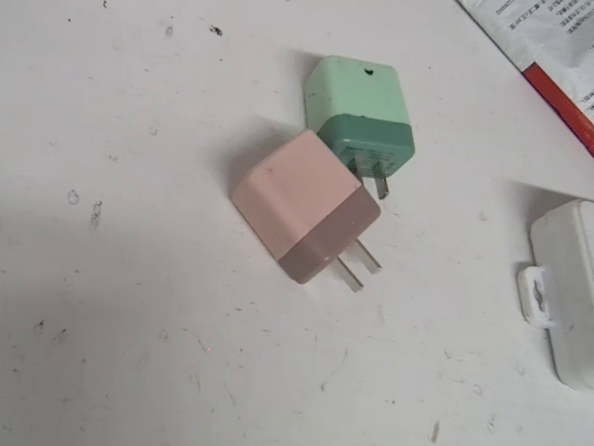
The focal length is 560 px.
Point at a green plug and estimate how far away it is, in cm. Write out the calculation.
Position in the image: (359, 117)
Endpoints: (317, 65), (410, 157)
Span in pixels = sqrt((410 - 317)^2 + (157 - 65)^2) = 131 px
Real span: about 5.6 cm
Depth = focal length * real span / span in pixels = 560 * 5.6 / 131 = 23.9 cm
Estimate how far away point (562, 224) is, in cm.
26.1
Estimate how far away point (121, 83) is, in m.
0.242
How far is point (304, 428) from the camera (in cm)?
21.0
